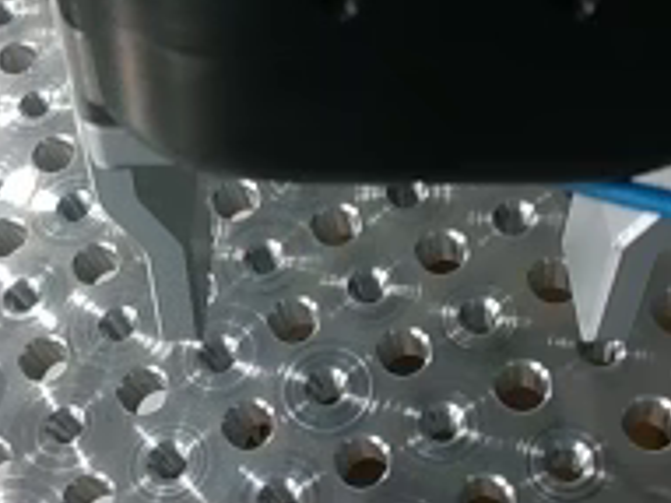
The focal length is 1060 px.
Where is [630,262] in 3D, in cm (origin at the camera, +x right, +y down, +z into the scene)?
(4.0, 0.1, 14.6)

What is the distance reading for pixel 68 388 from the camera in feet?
0.605

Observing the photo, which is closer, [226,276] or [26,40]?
[226,276]

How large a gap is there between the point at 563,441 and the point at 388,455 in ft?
0.090

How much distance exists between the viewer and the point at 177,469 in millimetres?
175

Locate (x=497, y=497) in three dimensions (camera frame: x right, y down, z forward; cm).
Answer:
(2.5, 3.8, 16.6)

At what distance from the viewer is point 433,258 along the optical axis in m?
0.191

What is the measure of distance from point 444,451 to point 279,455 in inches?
1.05

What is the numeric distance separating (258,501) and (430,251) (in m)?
0.054

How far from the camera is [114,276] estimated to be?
195mm

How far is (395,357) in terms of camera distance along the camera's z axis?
0.184 metres

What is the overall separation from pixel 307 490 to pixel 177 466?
23 mm

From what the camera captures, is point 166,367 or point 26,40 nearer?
point 166,367

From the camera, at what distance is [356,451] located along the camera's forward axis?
0.174 meters

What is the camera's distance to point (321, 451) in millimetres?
172

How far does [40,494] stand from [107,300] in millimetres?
36

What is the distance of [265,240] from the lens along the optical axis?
0.194 metres

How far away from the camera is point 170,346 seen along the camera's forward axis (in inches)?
7.31

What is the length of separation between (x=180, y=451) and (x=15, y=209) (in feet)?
0.205

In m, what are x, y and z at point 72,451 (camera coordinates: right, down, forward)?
(-0.044, 0.034, 0.178)
